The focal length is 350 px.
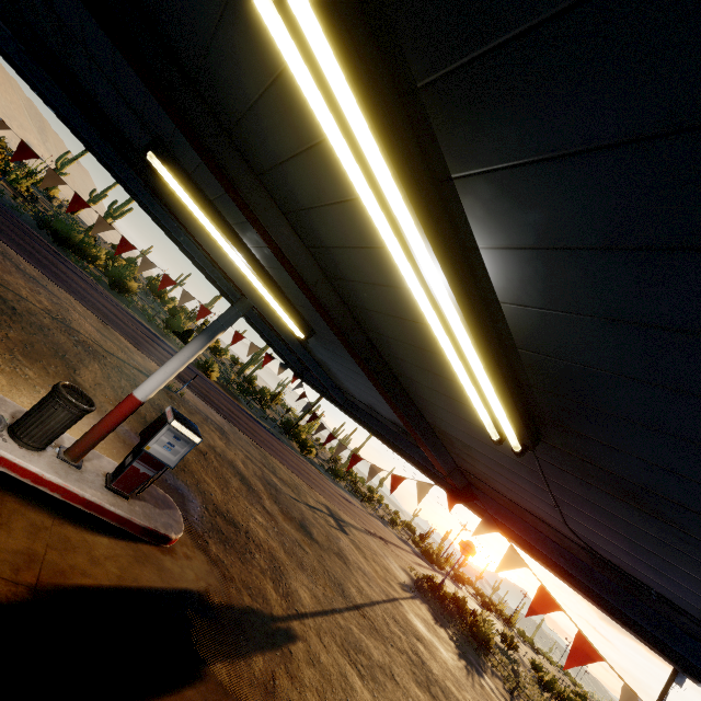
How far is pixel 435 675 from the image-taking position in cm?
1175

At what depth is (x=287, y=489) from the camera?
54.4 ft

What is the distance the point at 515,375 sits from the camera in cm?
209

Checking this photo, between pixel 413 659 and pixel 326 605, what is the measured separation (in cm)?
438

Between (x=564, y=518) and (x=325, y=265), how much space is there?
130 inches

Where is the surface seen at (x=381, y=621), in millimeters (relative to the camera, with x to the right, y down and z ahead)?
(1083, 9402, 12156)

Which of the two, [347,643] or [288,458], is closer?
[347,643]

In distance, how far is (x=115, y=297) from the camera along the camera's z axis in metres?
22.8

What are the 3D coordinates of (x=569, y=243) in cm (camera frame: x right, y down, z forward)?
(77, -37, 123)

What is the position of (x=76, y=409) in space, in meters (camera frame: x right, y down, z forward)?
(-4.10, 0.88, 5.23)

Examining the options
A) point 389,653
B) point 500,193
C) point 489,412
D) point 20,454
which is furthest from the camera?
point 389,653

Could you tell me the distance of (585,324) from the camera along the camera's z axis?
1.44 metres

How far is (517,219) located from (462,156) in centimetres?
31

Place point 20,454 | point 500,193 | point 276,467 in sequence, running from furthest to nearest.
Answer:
1. point 276,467
2. point 20,454
3. point 500,193

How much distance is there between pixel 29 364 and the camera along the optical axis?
24.3 feet

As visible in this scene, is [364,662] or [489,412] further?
[364,662]

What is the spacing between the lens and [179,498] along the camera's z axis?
8125 millimetres

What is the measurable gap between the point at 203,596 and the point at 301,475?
16877 mm

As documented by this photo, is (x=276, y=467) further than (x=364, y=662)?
Yes

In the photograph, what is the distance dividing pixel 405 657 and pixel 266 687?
7.90 metres

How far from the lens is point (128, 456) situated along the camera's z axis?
6230 millimetres

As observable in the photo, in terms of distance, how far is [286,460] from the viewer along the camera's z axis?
22.6 metres

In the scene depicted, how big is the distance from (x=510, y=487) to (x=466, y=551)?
2750cm
